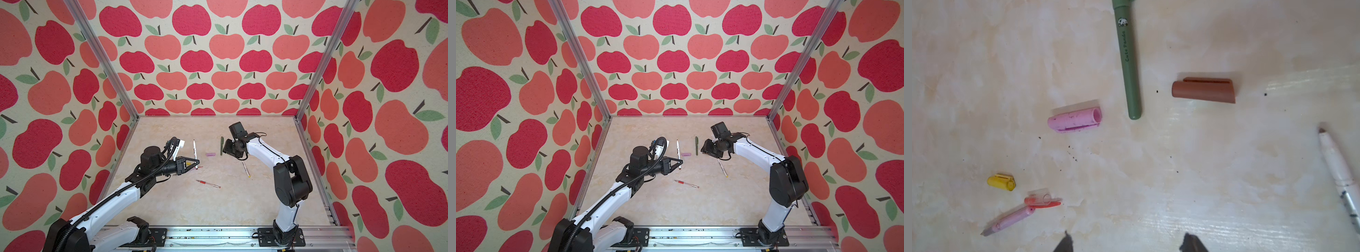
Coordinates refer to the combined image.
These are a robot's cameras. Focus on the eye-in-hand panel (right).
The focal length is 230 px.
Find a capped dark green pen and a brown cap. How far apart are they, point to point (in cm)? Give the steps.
Capped dark green pen: at (1123, 20), depth ≈ 17.2 cm
Brown cap: at (1204, 90), depth ≈ 15.6 cm
Gap across the image ≈ 7.5 cm
Depth gap = 17.2 - 15.6 = 1.6 cm
Distance = √(gap across the image² + depth gap²) = √(7.5² + 1.6²) = 7.7 cm
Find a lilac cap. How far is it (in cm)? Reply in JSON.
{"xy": [1075, 120], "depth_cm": 20.7}
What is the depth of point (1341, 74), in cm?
12.9
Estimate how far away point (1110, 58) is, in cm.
19.5
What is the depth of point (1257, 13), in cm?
14.3
